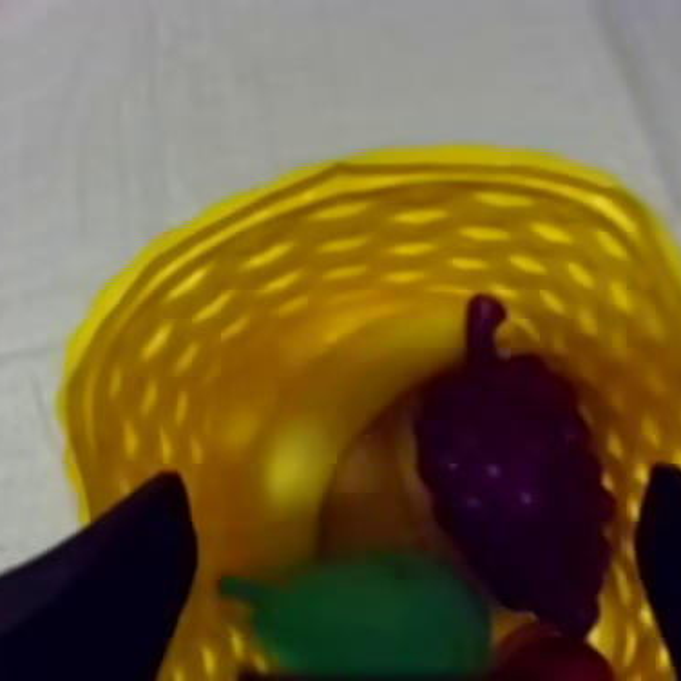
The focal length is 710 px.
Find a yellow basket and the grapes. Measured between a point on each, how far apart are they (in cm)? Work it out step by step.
Yellow basket: at (178, 363), depth ~ 20.3 cm
Grapes: at (513, 471), depth ~ 22.9 cm
Gap in the image plane ~ 10.9 cm
Depth gap = 22.9 - 20.3 = 2.6 cm
Distance = sqrt(gap in the image plane**2 + depth gap**2) = sqrt(10.9**2 + 2.6**2) = 11.2 cm
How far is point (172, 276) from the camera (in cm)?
18.2
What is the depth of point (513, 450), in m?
0.230
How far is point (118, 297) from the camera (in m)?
0.172
